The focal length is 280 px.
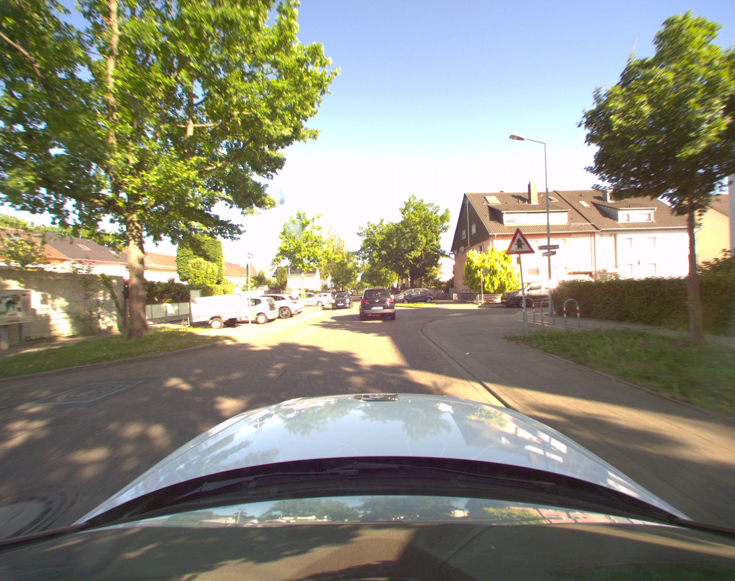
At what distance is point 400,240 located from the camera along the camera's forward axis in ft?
114

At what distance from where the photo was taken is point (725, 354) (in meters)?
4.75

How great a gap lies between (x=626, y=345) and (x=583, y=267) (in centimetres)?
2815

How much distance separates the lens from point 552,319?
11.0 meters

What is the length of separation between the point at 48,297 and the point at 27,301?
162 centimetres

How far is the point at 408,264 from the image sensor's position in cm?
3730

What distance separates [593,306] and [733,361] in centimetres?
756

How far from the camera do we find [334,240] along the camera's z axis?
45631mm

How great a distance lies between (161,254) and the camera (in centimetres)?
4518

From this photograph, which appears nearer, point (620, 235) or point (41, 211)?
point (41, 211)

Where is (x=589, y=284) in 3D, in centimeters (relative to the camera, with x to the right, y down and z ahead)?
(886, -18, 1123)

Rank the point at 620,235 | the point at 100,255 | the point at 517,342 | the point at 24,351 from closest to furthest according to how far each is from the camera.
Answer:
the point at 517,342, the point at 24,351, the point at 620,235, the point at 100,255

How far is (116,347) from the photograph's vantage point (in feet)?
25.2

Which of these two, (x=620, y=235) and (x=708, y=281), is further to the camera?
(x=620, y=235)

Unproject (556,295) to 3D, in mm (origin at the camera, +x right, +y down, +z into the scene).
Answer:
(8900, 312, 13290)

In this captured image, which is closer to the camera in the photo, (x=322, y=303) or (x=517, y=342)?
(x=517, y=342)

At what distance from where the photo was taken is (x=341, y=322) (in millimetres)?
13542

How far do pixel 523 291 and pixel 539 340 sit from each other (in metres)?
14.0

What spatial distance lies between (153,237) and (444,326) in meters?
12.8

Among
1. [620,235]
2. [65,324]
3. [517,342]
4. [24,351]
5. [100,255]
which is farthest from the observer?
[100,255]

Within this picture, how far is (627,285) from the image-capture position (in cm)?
951

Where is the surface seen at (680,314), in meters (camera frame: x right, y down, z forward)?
(8.80, 0.73, 7.87)

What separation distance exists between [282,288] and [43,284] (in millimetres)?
26777
